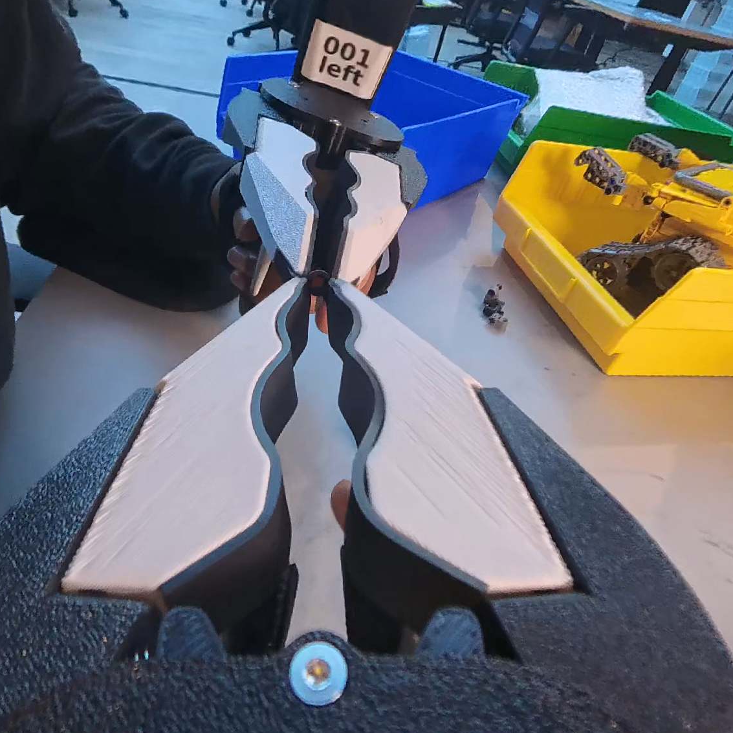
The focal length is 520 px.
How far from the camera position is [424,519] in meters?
0.07

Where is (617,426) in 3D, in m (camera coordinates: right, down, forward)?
(0.165, 0.037, 0.366)

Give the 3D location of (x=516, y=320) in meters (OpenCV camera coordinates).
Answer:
(0.120, -0.040, 0.435)

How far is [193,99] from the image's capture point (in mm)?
2654

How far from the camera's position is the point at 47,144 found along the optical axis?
0.34 metres

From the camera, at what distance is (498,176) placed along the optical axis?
0.69 m

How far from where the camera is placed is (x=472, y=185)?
0.64 meters

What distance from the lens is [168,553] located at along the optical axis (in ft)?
0.22

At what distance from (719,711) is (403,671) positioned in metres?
0.03

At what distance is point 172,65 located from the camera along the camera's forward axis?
2.99 metres

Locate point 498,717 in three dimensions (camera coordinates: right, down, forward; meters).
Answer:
(0.012, 0.032, 0.052)

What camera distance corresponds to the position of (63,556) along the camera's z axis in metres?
0.07

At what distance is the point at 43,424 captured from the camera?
26.0 centimetres
